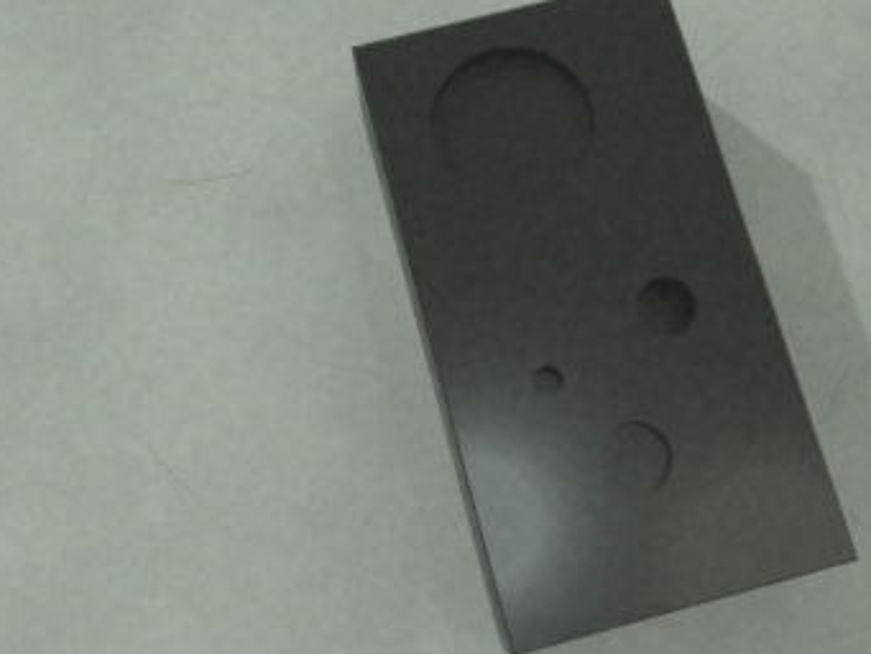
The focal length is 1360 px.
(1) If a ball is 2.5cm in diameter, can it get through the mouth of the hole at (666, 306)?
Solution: No
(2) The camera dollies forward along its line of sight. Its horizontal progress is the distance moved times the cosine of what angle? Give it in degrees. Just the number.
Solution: 79
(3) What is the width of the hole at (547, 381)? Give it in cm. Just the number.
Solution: 0.6
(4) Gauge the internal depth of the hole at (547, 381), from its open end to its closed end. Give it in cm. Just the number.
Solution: 0.8
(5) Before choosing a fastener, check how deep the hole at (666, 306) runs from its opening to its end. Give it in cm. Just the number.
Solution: 1.2
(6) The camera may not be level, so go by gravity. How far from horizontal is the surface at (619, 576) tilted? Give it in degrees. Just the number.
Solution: 0
